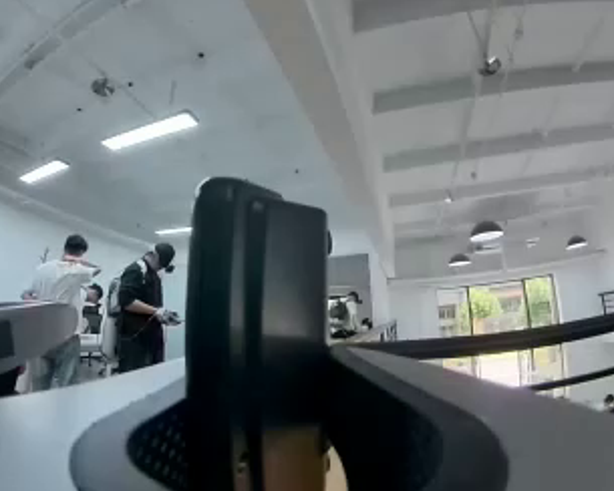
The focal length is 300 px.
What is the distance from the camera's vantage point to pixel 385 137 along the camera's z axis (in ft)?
15.09

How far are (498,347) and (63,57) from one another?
177.92 inches

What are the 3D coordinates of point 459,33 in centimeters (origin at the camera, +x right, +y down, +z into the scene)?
(169.8, -222.0, 262.7)

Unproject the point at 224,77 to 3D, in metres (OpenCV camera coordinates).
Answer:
(-0.969, -1.975, 3.171)

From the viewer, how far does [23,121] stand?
131.83 inches

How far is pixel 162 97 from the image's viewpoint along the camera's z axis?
3.41 m

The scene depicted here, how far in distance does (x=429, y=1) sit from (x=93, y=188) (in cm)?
693.9

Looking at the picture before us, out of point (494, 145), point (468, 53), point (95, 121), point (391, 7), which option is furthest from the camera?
point (494, 145)

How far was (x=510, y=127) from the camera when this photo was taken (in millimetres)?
4229

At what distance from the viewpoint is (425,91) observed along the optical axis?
3.59 meters

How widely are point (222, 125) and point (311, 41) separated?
11.386 ft

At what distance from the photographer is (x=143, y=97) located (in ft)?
11.02

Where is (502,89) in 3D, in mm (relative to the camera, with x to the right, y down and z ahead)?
(2567, -1926, 3268)

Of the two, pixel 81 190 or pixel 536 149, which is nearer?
pixel 536 149

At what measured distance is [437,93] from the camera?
3.55 m

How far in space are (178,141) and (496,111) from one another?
489.6 centimetres

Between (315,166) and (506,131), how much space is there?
3367mm

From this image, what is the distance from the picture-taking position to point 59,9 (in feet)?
5.65

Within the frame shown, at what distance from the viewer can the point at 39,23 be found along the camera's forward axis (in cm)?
179.7

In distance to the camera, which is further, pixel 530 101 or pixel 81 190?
pixel 81 190

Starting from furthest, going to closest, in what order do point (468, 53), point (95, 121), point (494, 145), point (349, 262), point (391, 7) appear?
1. point (349, 262)
2. point (494, 145)
3. point (95, 121)
4. point (468, 53)
5. point (391, 7)

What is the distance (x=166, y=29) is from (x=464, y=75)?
3.55 m

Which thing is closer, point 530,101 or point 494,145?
point 530,101
